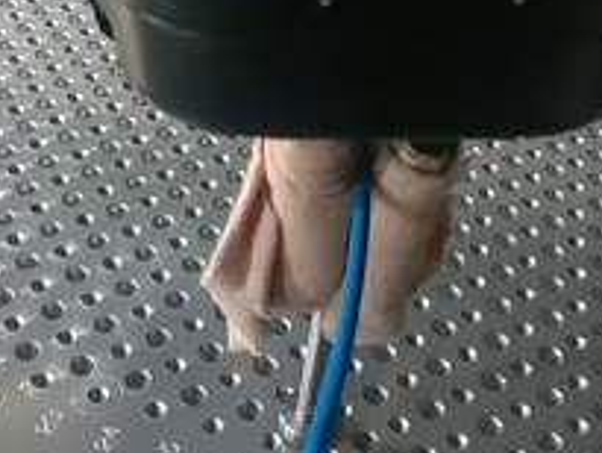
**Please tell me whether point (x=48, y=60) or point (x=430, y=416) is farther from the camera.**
point (x=48, y=60)

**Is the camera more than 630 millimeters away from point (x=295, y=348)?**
no

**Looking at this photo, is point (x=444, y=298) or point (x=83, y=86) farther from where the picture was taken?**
point (x=83, y=86)

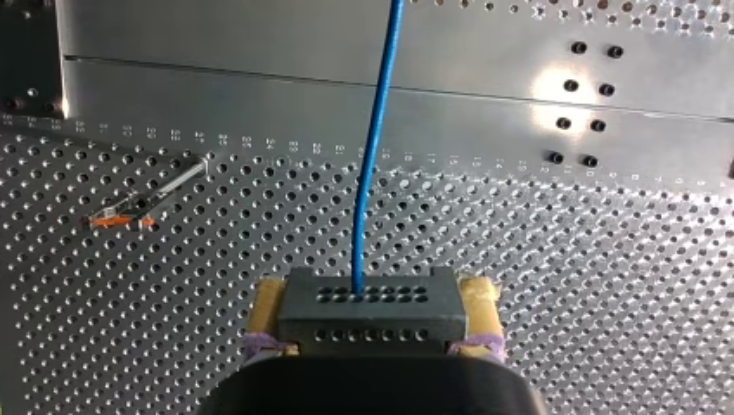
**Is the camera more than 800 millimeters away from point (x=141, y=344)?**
no

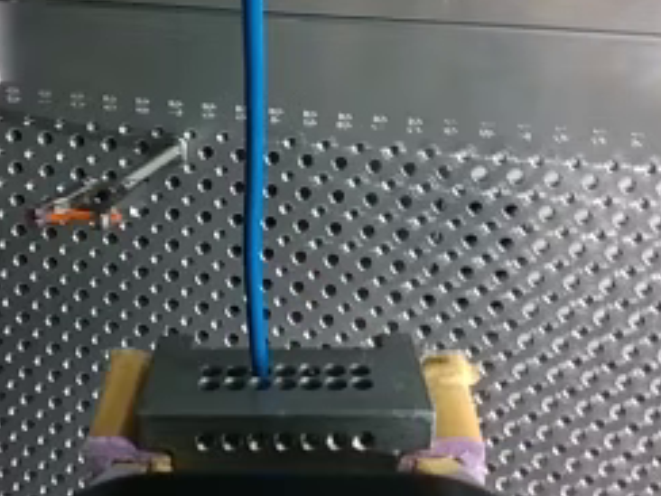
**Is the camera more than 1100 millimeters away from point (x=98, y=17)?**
no

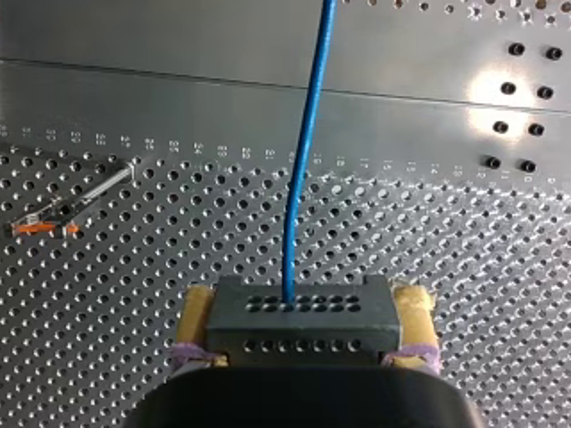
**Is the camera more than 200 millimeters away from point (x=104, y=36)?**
yes

